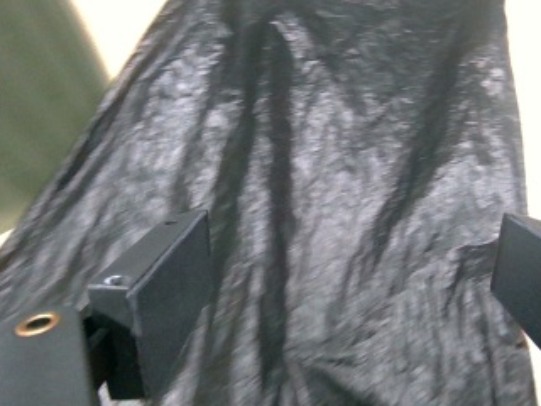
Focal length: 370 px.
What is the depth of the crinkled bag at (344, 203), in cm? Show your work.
Real size: about 23.0 cm
Endpoints: (34, 203), (524, 203)
Apparent size = 524 - 34 = 490 px
Distance from the camera = focal length * real size / apparent size = 370 * 23.0 / 490 = 17.4 cm
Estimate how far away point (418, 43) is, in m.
0.226
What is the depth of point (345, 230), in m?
0.163
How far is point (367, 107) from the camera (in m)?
0.201
